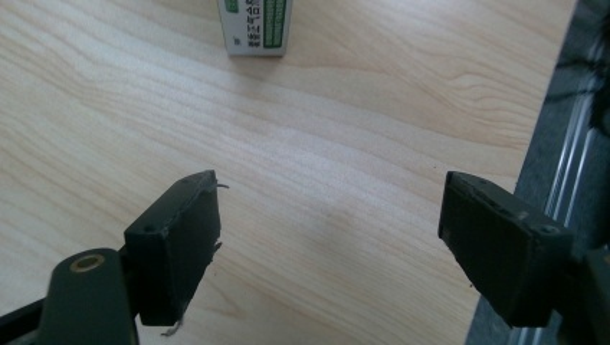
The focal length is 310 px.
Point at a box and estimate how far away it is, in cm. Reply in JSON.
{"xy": [256, 26], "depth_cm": 13.0}
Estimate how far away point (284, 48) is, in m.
0.15
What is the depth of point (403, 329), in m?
0.14
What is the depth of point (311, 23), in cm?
15.9
